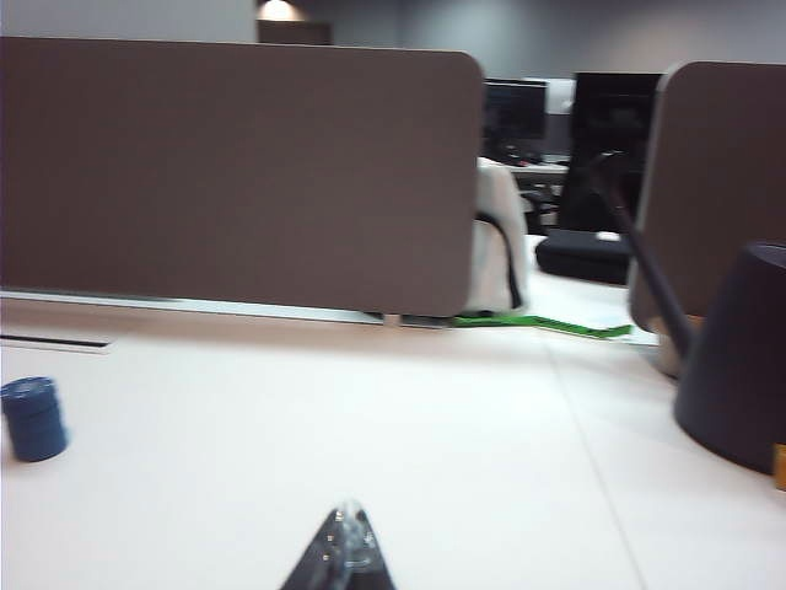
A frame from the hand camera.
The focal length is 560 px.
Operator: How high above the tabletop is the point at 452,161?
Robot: 22.1 cm
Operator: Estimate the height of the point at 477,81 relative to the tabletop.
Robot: 31.0 cm
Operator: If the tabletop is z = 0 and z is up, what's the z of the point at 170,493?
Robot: 0.0 cm
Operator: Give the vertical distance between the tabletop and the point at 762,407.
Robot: 5.3 cm
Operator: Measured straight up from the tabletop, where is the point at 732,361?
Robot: 8.0 cm
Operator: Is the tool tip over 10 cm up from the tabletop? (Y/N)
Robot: Y
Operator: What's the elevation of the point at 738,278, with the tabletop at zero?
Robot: 14.6 cm
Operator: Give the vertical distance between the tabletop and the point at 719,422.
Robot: 2.7 cm
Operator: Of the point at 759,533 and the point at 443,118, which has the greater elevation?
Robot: The point at 443,118
